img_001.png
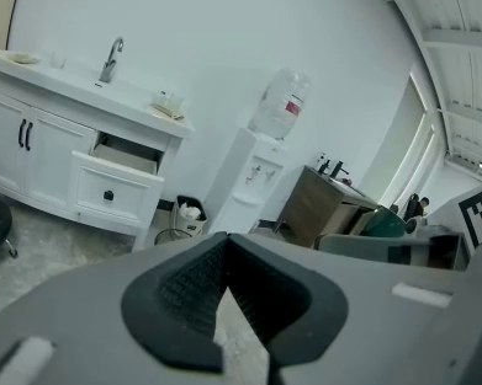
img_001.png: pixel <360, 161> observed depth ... 2027 mm
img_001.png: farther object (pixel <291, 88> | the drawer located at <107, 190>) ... Pixel <291, 88>
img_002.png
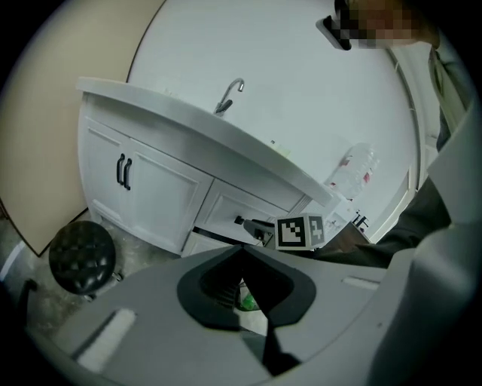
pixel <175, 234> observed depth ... 422 mm
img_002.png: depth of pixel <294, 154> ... 727 mm
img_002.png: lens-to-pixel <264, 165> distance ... 259 mm
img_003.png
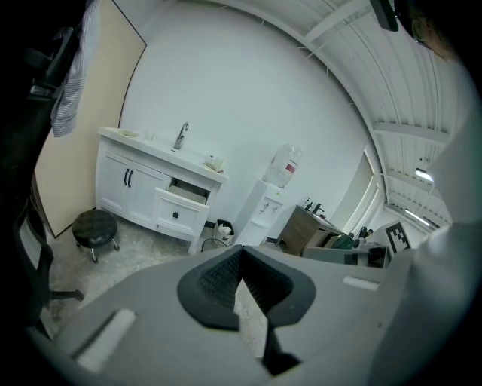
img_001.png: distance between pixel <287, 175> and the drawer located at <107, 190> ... 1430 mm
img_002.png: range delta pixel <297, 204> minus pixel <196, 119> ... 172 mm
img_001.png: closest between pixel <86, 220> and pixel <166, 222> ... Pixel <86, 220>
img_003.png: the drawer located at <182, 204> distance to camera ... 528 mm
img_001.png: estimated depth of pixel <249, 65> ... 1003 mm
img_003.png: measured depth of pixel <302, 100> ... 1050 mm
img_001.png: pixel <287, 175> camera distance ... 1652 mm
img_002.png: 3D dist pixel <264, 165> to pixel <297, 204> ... 212 mm
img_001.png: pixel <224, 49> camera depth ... 892 mm
